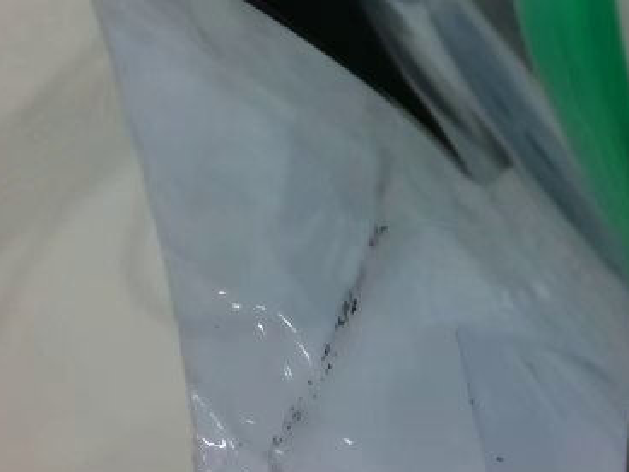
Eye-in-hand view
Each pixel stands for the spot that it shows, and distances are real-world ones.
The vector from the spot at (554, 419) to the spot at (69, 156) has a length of 22.5 cm.
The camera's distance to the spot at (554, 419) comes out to 27.6 cm.
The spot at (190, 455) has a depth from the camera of 34.1 cm.
